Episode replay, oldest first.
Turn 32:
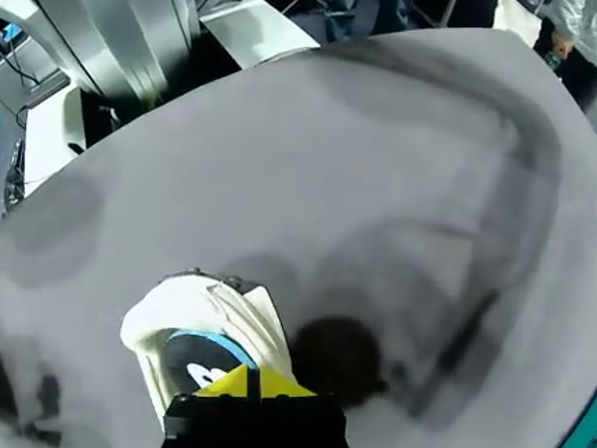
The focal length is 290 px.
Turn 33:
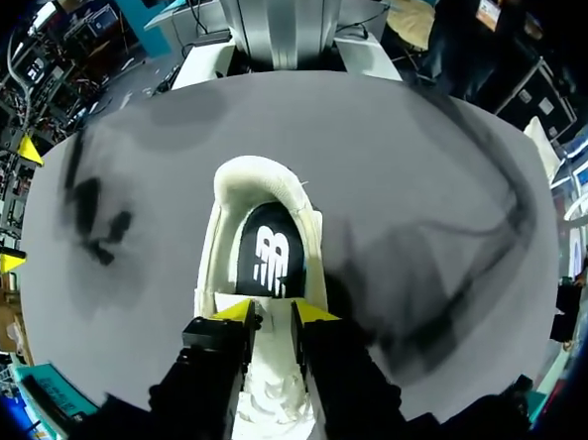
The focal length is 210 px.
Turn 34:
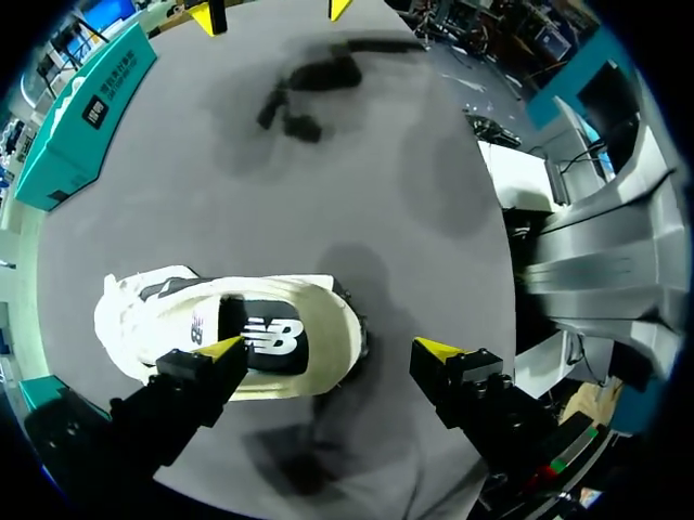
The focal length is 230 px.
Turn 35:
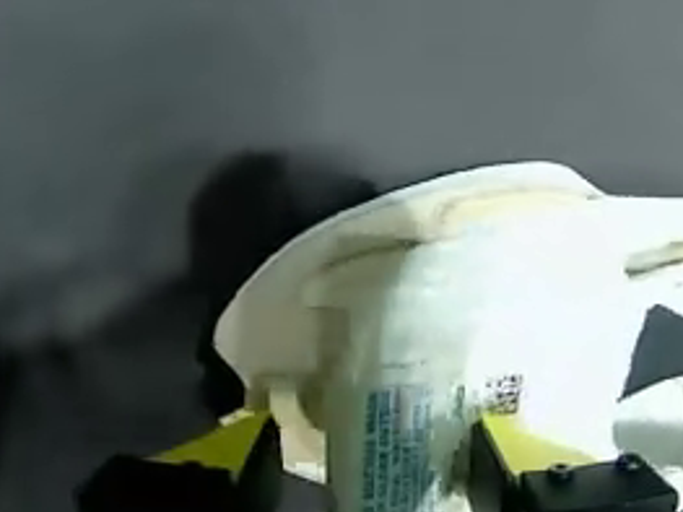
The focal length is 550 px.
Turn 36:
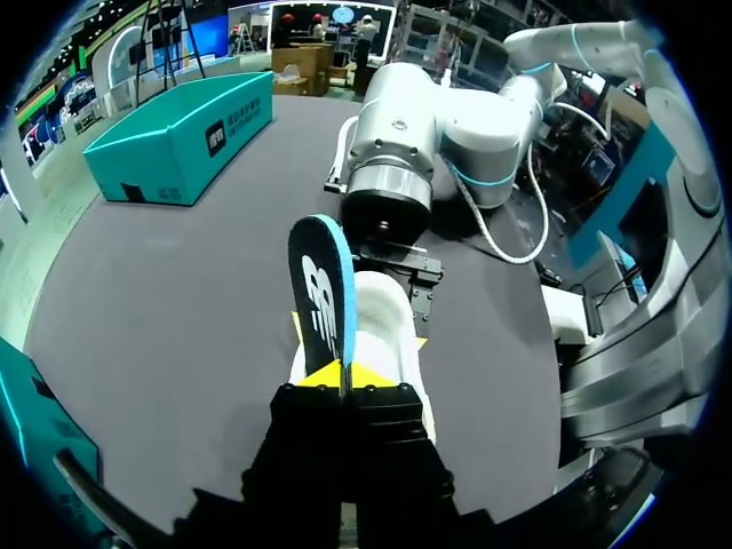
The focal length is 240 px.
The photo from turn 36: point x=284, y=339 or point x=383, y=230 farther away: point x=284, y=339
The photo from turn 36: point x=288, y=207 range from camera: 34.5 cm
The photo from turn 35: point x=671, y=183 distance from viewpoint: 21.0 cm
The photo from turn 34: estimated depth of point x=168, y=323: 12.1 cm
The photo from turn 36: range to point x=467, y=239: 37.0 cm
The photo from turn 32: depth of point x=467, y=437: 19.0 cm
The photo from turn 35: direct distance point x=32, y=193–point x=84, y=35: 6.4 cm
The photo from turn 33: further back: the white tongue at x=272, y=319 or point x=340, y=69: point x=340, y=69
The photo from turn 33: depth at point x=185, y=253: 20.8 cm
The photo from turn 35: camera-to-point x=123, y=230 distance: 19.5 cm
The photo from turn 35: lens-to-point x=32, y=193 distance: 19.0 cm
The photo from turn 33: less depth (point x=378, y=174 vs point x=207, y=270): point x=207, y=270
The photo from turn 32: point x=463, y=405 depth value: 20.2 cm
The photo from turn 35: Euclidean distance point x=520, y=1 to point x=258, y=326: 15.8 cm
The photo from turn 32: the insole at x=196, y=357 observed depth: 13.5 cm
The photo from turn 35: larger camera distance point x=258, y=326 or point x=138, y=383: point x=138, y=383
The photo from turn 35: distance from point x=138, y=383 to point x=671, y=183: 23.9 cm
